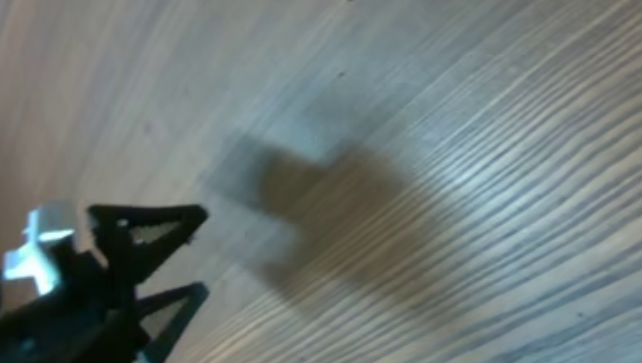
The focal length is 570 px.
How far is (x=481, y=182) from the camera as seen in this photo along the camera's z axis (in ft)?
1.183

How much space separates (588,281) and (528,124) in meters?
0.100

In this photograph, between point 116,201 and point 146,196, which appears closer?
point 146,196

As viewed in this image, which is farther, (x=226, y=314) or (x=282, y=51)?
(x=226, y=314)

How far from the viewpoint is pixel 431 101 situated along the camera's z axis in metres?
0.373

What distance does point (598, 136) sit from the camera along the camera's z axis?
0.302m

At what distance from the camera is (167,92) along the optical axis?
0.580 meters

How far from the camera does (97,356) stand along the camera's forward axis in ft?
0.302

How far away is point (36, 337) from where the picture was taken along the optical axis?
0.390 metres

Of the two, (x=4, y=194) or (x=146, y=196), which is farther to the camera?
(x=4, y=194)

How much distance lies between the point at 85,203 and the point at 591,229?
24.16 inches

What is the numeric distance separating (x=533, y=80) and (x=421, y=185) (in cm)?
11.1

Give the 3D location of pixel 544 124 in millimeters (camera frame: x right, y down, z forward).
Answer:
(133, -34, 323)

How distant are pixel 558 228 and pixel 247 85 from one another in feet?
0.941

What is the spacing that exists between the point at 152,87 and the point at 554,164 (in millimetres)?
419

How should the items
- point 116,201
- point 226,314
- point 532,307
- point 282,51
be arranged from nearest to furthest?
point 532,307
point 282,51
point 226,314
point 116,201

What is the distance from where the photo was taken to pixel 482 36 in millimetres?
338

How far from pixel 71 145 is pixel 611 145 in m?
0.639

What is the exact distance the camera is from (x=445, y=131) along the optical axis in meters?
0.371

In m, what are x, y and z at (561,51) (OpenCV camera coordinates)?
(0.138, -0.074, 0.306)

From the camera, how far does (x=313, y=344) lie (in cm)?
50.6

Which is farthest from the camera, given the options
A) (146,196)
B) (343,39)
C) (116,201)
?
(116,201)

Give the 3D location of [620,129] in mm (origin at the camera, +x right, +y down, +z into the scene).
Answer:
(165, -28, 292)
